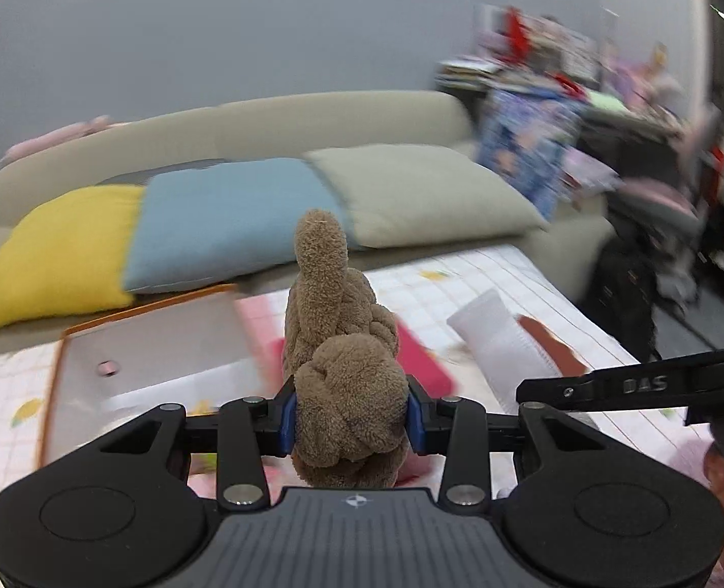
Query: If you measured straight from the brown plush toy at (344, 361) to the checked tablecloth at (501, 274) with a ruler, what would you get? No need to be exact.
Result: Approximately 58 centimeters
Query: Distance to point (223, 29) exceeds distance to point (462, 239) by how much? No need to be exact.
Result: Approximately 33 centimeters
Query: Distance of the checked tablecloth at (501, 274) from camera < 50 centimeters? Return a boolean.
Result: False
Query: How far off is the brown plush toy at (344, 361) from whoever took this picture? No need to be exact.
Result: Approximately 13 centimeters
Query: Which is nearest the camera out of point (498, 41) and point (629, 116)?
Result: Point (629, 116)
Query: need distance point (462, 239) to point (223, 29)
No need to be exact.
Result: Approximately 115 centimeters
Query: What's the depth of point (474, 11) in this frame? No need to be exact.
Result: Approximately 131 centimeters
